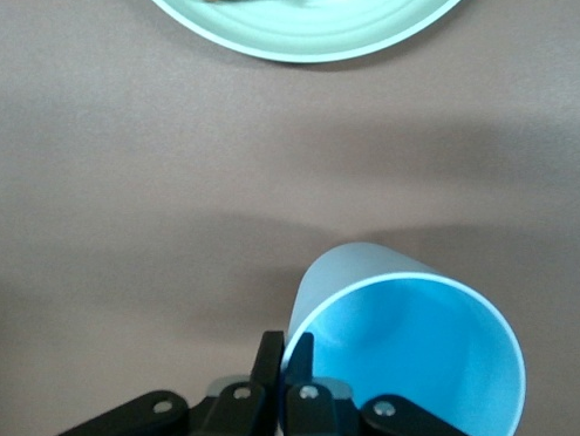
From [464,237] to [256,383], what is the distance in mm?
158

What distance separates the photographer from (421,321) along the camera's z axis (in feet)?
0.675

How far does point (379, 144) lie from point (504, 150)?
65mm

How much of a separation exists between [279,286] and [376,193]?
0.074m

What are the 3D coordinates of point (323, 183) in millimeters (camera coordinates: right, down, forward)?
(18, -18, 240)

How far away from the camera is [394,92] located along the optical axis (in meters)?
0.226

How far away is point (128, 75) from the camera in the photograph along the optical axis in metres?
0.236

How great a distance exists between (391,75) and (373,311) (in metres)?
0.119

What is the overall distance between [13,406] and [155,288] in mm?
122

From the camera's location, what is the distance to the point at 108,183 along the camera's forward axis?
25.0 centimetres

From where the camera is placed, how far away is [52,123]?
24.6 centimetres

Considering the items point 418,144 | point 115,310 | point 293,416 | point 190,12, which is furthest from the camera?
point 115,310

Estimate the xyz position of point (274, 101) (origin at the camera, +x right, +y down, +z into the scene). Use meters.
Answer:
(-0.008, -0.060, 0.232)

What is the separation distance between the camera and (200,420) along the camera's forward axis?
0.378 feet

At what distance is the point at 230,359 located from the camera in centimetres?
26.8

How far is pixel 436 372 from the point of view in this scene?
0.604 feet

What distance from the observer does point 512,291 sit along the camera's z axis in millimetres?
244

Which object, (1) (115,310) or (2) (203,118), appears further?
(1) (115,310)

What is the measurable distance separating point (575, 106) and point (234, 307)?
0.210 metres

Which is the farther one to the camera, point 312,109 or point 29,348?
point 29,348

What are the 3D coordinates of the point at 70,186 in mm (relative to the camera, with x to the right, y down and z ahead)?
(-119, -17, 253)

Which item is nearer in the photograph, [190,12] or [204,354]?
[190,12]

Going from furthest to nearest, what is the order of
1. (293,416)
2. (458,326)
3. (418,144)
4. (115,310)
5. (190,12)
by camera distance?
(115,310) > (418,144) > (190,12) > (458,326) > (293,416)
